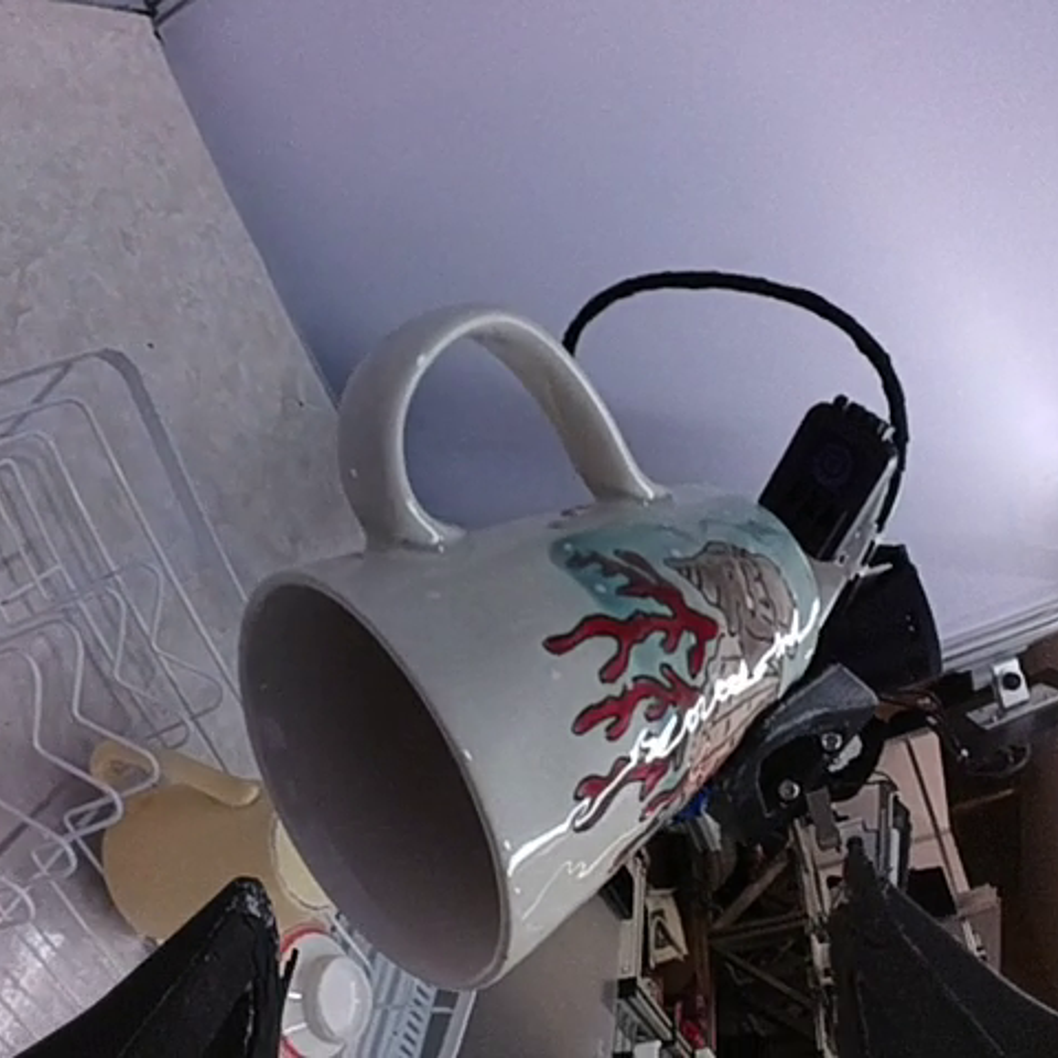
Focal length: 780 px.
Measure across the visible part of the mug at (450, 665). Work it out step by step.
True span: about 12.3 cm
Edge pixels: (295, 841), (634, 458)
Span in pixels = sqrt((634 - 295)^2 + (841 - 458)^2) = 511 px
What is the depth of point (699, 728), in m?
0.16
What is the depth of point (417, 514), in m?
0.14
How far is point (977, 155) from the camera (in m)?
0.61
